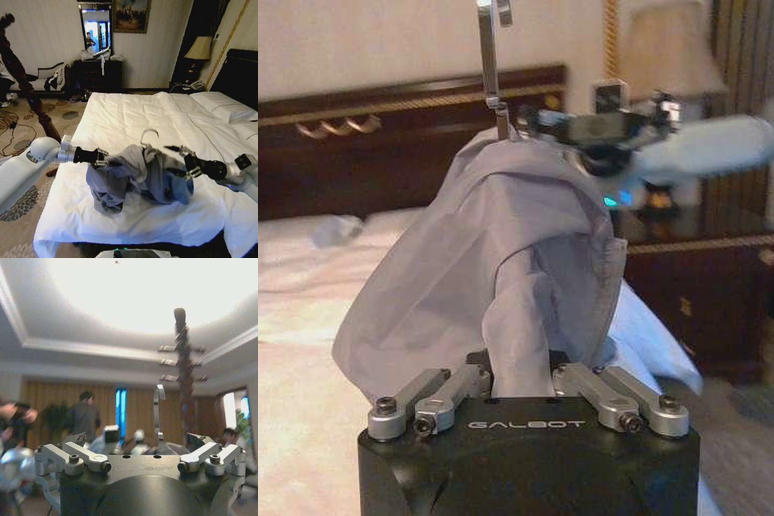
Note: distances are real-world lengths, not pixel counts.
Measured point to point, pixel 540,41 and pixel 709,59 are 0.65 meters apart.
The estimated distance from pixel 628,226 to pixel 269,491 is 1.37 meters.
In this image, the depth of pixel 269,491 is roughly 0.55 meters.
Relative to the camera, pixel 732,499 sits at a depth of 1.17 meters.
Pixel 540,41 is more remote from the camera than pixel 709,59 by 0.26 meters.
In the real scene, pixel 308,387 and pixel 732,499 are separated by 1.13 meters, point to point.
